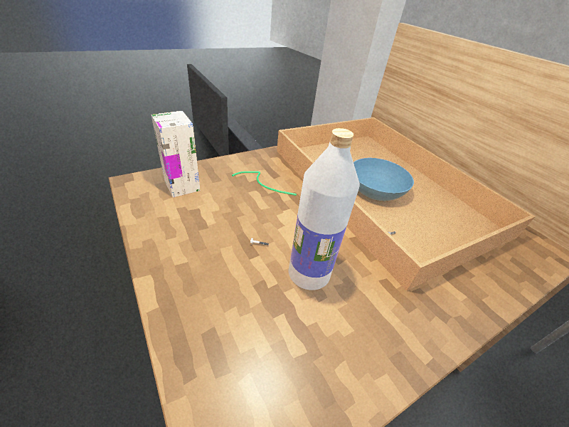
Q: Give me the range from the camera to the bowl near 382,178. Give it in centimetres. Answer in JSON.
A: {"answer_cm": 88.2}
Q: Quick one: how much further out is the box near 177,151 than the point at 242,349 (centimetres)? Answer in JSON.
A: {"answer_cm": 20.4}
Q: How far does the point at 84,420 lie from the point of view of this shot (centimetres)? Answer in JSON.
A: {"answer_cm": 90.8}
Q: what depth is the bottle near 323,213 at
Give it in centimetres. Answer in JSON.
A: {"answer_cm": 44.7}
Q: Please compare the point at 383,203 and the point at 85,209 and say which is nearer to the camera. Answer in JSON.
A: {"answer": "point at 383,203"}
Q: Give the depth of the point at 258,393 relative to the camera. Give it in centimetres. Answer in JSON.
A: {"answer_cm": 43.0}
